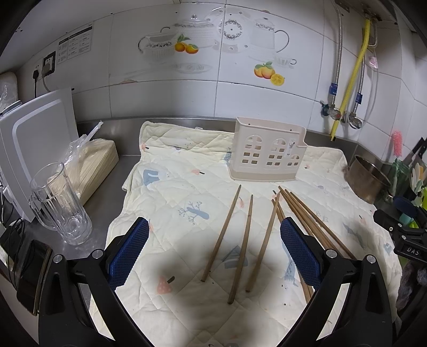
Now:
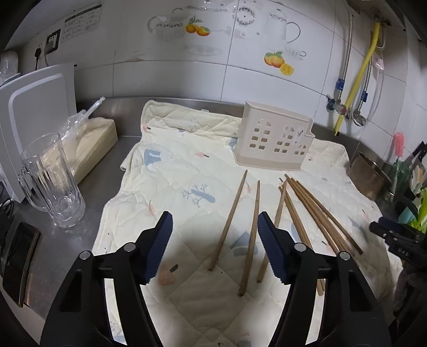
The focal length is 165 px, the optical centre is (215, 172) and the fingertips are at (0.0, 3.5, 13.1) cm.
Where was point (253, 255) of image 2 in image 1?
[242, 267]
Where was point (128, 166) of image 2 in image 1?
[129, 187]
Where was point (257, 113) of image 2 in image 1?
[247, 130]
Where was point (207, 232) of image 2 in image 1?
[200, 246]
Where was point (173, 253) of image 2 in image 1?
[170, 266]
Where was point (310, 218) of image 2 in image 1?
[302, 228]
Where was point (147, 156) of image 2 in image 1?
[146, 177]
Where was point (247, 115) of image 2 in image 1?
[238, 132]
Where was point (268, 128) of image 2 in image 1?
[259, 143]
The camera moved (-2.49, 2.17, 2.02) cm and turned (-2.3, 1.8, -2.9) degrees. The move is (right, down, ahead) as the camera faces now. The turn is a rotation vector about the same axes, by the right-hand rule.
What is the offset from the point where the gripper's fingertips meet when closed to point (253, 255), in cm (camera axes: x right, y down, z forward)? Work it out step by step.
Match in image 1: (242, 267)
Lens distortion: large, but it mostly cancels out here
Corrected for the turn = (242, 267) rotated by (2.3, -1.8, 2.9) degrees = (232, 259)
Parallax in x = 232 - 253 = -21 px
Pixels from centre = 232 - 215 = 17 px
Depth = (focal length * move right - pixels from centre * move ahead) / parallax = (165 * (-2.49) - 17 * 2.02) / (-21) = (-410.85 - 34.34) / (-21) = -445.19 / (-21) = 21.2 cm
Right of the camera ~ 5.5 cm
Down from the camera ~ 12.0 cm
From the fingertips = (right, down, depth) - fingertips = (5.5, 12.0, 21.2) - (0.0, 3.5, 13.1) = (5.5, 8.5, 8.1) cm
Would closing now pinch that exact spot? no
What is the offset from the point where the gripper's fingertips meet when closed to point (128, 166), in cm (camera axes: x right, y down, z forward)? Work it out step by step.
Match in image 1: (129, 187)
Lens distortion: too large to triangulate
Estimated depth ~ 28.3 cm
Right of the camera ~ -16.4 cm
Down from the camera ~ -1.2 cm
From the fingertips = (right, down, depth) - fingertips = (-16.4, -1.2, 28.3) - (0.0, 3.5, 13.1) = (-16.4, -4.7, 15.2) cm
Would closing now pinch that exact spot? no
